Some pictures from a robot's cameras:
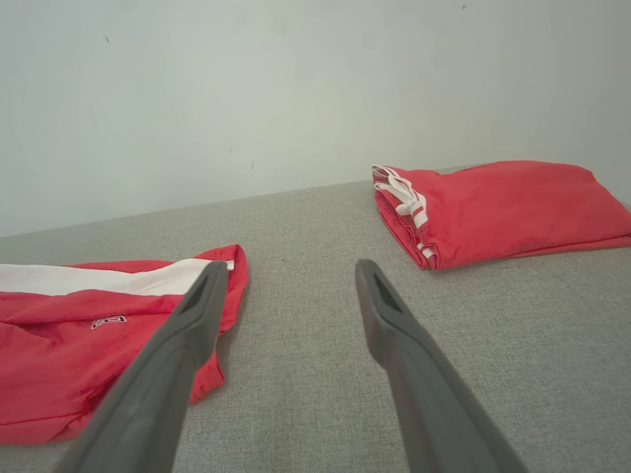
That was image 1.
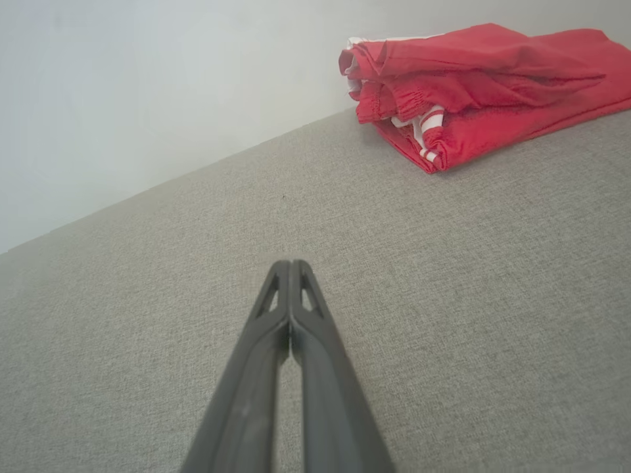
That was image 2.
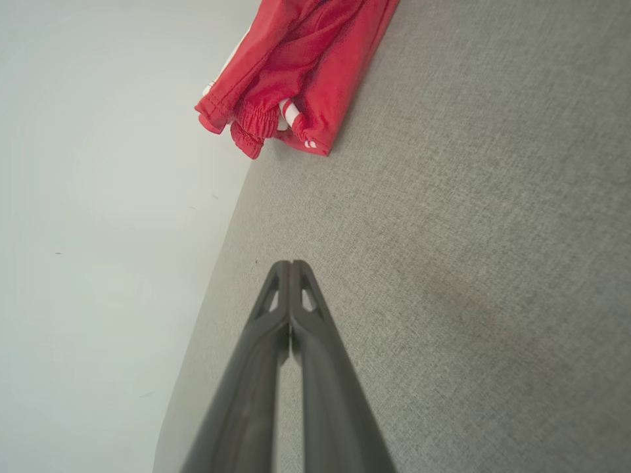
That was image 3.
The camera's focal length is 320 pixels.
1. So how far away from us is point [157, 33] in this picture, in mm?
The camera is 410 mm from point [157, 33].
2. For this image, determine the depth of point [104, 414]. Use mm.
I'd estimate 757 mm.
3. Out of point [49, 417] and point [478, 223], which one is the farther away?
Point [49, 417] sits farther back.
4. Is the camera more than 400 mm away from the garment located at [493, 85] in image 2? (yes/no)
No.
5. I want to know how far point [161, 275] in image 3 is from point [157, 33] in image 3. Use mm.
Somewhere around 405 mm.
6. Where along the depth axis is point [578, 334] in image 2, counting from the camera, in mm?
138 mm from the camera.
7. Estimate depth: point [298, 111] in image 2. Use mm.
The camera is 536 mm from point [298, 111] in image 2.
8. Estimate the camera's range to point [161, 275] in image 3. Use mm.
606 mm.
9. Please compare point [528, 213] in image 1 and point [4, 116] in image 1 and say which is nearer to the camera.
Point [528, 213] in image 1, by the look of it.
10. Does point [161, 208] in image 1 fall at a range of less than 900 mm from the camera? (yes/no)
Yes.
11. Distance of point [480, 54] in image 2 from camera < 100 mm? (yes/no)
No.
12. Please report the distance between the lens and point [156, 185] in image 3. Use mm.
It's about 517 mm away.
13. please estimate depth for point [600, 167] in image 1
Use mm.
Close to 565 mm.
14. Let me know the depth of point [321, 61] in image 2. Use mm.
I'd estimate 494 mm.
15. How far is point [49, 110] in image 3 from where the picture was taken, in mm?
Maybe 415 mm.
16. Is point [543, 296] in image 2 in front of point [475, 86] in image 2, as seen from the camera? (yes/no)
Yes.
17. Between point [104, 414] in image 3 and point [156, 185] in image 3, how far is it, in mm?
approx 631 mm
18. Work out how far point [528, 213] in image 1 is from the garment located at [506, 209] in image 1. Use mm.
My estimate is 15 mm.
